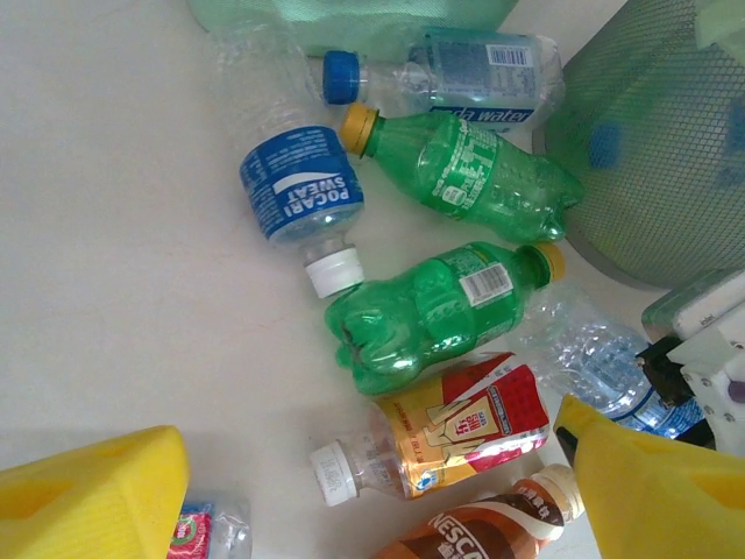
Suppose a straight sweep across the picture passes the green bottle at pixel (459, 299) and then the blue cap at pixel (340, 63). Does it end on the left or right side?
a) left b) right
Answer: a) left
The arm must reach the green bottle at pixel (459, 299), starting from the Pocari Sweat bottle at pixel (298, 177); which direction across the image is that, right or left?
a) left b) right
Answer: b) right
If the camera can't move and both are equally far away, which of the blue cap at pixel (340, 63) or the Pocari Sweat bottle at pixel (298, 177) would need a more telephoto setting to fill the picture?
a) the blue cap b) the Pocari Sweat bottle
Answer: a) the blue cap
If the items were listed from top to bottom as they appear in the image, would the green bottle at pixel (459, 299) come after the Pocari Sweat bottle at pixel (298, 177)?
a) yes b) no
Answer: a) yes
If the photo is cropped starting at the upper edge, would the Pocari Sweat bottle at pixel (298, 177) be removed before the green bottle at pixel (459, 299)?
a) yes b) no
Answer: a) yes
